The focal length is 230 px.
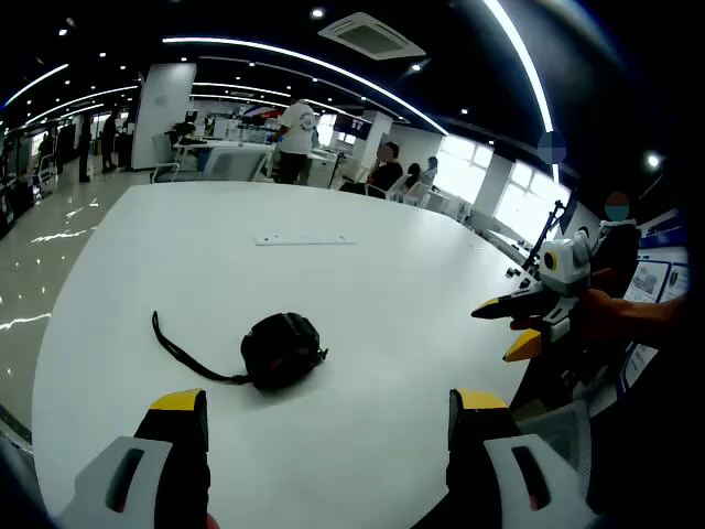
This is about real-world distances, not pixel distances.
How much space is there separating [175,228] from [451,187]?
579.8 cm

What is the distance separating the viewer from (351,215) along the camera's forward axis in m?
0.855

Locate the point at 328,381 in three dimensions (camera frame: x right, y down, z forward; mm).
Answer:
(-10, 133, 280)

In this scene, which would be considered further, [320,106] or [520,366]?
[320,106]

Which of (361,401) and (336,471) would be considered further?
(361,401)

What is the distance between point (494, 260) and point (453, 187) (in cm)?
477.5

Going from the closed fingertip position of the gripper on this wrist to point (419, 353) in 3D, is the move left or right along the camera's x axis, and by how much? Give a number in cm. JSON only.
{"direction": "right", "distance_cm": 13.6}

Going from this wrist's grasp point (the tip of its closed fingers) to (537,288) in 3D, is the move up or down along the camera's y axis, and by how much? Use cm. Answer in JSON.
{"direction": "up", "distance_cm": 4.4}

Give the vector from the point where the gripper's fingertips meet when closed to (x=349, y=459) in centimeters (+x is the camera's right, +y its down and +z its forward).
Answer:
(1.1, 13.8, 8.3)

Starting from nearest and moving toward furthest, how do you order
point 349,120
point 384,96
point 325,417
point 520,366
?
point 325,417, point 520,366, point 384,96, point 349,120

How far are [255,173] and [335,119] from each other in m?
5.613

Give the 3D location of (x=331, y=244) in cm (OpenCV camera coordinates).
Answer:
(-1.5, -8.9, 60.0)

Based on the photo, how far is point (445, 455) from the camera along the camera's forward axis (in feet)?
0.696

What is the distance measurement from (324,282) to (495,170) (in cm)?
549.0

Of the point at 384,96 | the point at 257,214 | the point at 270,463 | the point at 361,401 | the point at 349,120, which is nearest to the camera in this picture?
the point at 270,463

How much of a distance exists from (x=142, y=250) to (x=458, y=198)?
5.270 m

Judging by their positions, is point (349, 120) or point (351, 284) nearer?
point (351, 284)

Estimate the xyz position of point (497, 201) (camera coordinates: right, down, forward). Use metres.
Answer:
(3.488, -1.681, 3.969)

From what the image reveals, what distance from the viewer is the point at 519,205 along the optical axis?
3576mm

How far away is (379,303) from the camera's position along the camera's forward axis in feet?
1.464

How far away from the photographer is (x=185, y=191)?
26.78 inches

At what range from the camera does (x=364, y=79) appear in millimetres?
3520

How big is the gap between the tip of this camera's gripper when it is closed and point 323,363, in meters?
0.195

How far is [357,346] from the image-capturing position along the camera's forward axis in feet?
1.124

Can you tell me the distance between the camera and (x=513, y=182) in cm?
359.3

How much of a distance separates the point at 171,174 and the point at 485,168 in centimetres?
601.5

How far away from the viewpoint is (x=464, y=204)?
422.9 centimetres
